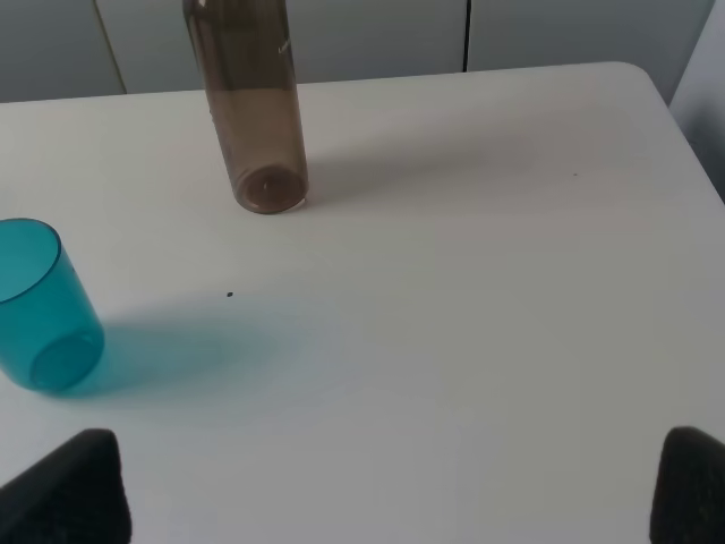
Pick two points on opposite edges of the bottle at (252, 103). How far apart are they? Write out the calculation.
Physical size ≈ 5.8 cm
Endpoints: (211, 109), (297, 97)
Size in the image = sqrt((297 - 211)^2 + (109 - 97)^2) = 87 px
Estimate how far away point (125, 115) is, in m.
0.607
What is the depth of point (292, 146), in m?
0.491
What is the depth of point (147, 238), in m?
0.508
